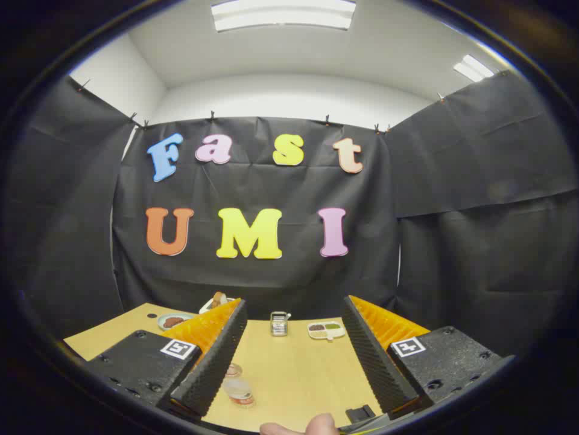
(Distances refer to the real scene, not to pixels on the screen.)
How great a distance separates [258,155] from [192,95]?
127.0 cm

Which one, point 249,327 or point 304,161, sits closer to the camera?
point 249,327

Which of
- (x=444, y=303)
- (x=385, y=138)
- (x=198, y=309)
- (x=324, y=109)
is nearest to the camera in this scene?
(x=444, y=303)

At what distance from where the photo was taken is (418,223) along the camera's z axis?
93.0cm

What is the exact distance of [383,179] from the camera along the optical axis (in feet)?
3.817

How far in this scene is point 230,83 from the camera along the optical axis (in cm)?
149.6

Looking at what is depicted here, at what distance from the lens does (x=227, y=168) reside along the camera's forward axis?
1.147 m

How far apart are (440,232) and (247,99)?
179.3cm

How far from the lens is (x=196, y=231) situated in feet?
3.400

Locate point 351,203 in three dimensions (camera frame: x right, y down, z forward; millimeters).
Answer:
(355, -92, 1101)

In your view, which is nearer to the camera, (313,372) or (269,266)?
(313,372)

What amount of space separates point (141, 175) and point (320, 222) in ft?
4.243

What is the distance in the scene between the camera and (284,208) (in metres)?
1.108

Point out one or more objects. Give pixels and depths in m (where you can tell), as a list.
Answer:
- bench (293, 368): 0.451 m
- little metal holder (279, 324): 0.744 m
- small bowl (174, 321)
- clear bottle (239, 389)
- booth wall (263, 284): 0.968 m
- small pale dish (326, 330): 0.712 m

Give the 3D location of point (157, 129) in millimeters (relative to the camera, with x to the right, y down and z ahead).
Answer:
(-1081, -840, 1201)

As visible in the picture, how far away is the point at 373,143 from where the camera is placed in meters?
1.219

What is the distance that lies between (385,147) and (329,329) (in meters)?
1.345

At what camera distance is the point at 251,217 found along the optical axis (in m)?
1.077
